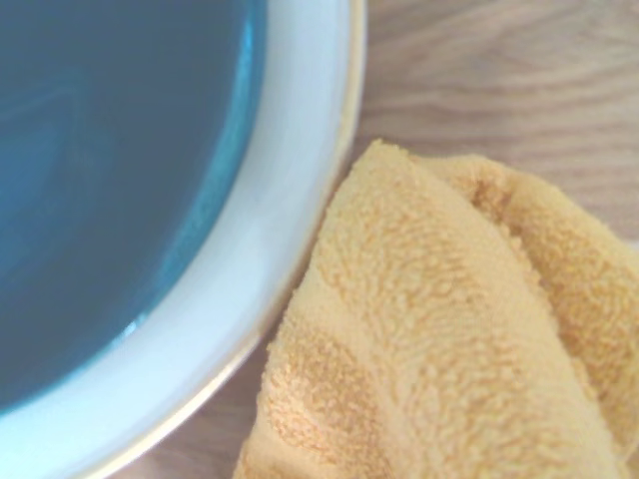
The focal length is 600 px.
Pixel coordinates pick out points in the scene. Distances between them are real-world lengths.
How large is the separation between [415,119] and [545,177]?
40 millimetres

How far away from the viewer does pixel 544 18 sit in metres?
0.172

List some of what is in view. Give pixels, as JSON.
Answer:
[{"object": "plate", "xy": [101, 180]}]

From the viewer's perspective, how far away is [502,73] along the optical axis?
0.171m

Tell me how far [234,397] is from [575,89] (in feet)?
0.431

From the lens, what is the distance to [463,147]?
0.171 meters

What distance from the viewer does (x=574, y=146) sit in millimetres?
172

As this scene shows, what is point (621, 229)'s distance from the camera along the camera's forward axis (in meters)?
0.172

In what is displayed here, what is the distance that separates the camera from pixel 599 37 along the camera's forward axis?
0.172m

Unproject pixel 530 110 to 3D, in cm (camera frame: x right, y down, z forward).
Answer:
(5.8, -3.8, 17.1)

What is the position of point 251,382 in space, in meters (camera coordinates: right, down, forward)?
(-0.022, 0.040, 0.172)

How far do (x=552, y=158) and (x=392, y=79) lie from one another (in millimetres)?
51

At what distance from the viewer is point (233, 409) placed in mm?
173

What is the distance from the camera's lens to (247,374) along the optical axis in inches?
6.76

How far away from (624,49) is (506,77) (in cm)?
3.4
